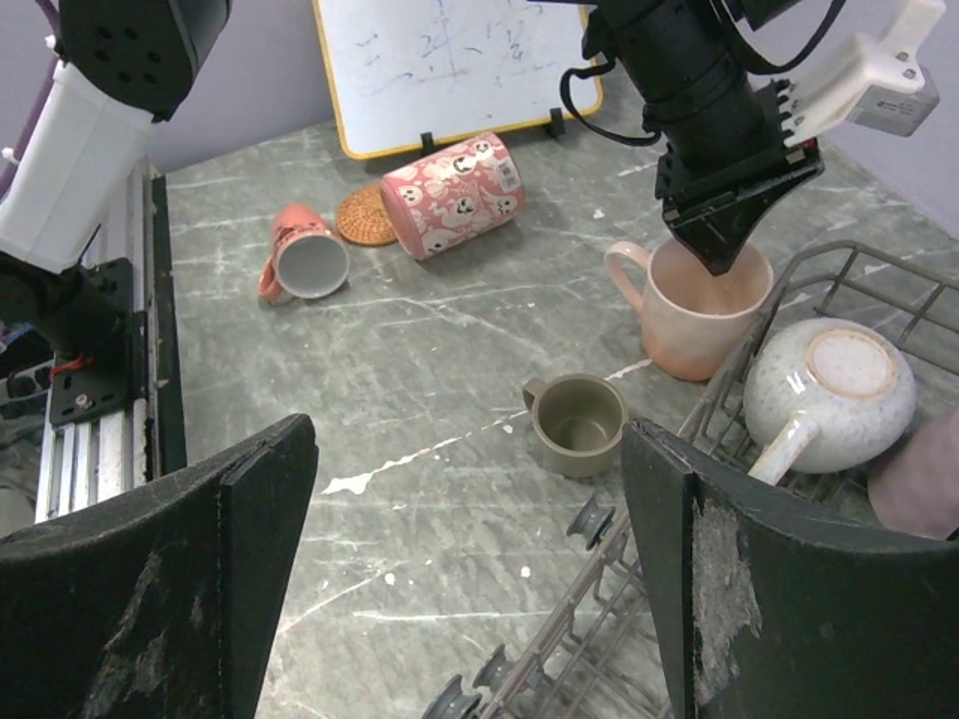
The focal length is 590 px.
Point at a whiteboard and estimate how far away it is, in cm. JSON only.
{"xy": [447, 68], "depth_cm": 66.0}
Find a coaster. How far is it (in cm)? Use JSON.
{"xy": [364, 225], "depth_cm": 62.2}
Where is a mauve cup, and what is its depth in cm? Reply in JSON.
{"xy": [457, 193], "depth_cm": 53.2}
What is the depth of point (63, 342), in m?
0.525
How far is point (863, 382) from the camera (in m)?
0.349
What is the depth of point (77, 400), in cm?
52.0
